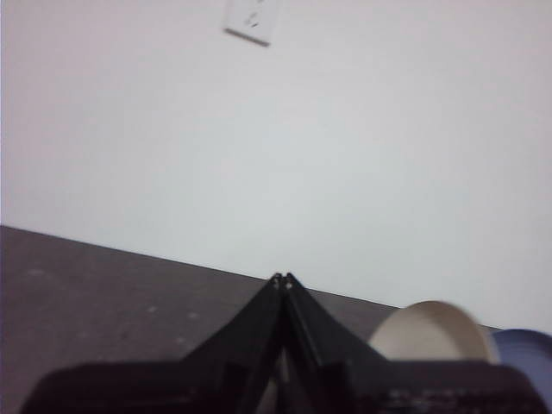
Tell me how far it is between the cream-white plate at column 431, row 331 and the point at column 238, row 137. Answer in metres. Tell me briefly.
Best guess: 0.481 meters.
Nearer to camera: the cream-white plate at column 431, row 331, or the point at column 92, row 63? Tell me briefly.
The cream-white plate at column 431, row 331 is closer to the camera.
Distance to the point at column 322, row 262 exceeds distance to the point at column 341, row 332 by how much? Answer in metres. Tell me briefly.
Roughly 0.779 meters farther from the camera.
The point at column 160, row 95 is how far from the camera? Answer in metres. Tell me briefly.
Roughly 0.721 meters.
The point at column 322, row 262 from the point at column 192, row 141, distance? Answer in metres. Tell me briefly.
approx 0.380 meters
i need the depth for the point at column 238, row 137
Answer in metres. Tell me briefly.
Roughly 0.765 meters.
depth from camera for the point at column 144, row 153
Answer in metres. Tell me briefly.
It's 0.742 meters away.
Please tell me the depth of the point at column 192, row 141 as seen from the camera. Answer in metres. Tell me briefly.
Close to 0.751 meters.
